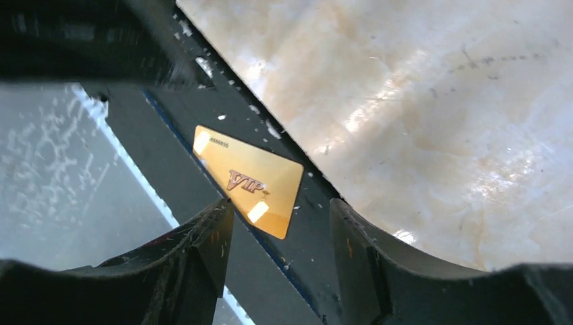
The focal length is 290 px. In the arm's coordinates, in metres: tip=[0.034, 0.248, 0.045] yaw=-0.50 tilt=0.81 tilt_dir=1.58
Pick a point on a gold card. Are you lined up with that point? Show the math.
Gold card: pixel (257, 176)
Going straight down, the gripper lands at: (305, 188)
Offset right in the image ≈ -0.033 m
Offset up in the image ≈ 0.005 m
Image right, in the arm's axes = (cos(yaw), sin(yaw)) = (cos(-0.50), sin(-0.50)) = (0.878, -0.479)
Image up, in the arm's axes = (-sin(yaw), cos(yaw)) = (0.479, 0.878)
Move = offset right × image right + offset up × image up = -0.033 × (0.878, -0.479) + 0.005 × (0.479, 0.878) = (-0.027, 0.020) m
New position = tip + move = (0.034, 0.248) + (-0.027, 0.020) = (0.007, 0.268) m
Length of the move = √((-0.027)² + 0.020²) = 0.034 m
Lined up (within 0.02 m)? 0.034 ≥ 0.02, so no
